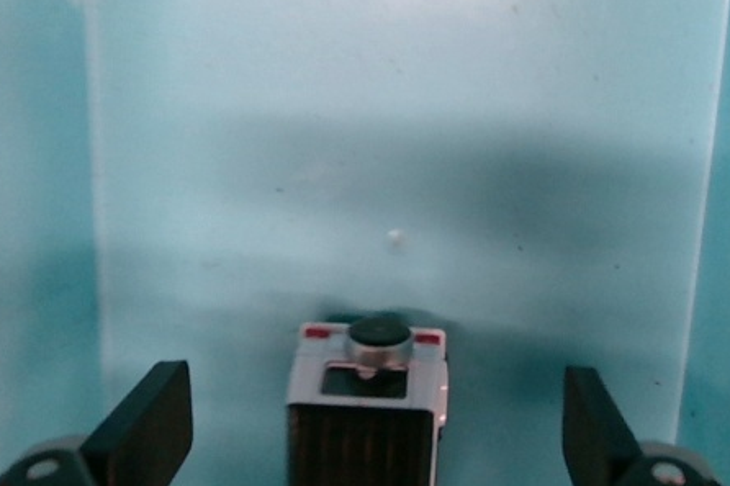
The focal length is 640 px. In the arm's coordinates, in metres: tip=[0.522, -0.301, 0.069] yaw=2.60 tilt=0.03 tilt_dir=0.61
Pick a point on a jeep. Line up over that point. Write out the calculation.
Jeep: pixel (369, 431)
Where the gripper would land: (394, 292)
Error right in the image ≈ -0.006 m
Error up in the image ≈ -0.023 m
Image right, in the arm's axes = (cos(yaw), sin(yaw)) = (cos(2.60), sin(2.60)) = (-0.857, 0.516)
Image up, in the arm's axes = (-sin(yaw), cos(yaw)) = (-0.516, -0.857)
Move = error right · image right + error up · image up = -0.006 · (-0.857, 0.516) + (-0.023) · (-0.516, -0.857) = (0.017, 0.017) m
Goal = tip + move = (0.522, -0.301) + (0.017, 0.017) = (0.539, -0.284) m
Length of the move = √(0.017² + 0.017²) = 0.024 m
Lined up before moving (within 0.02 m)? 0.024 ≥ 0.02, so no
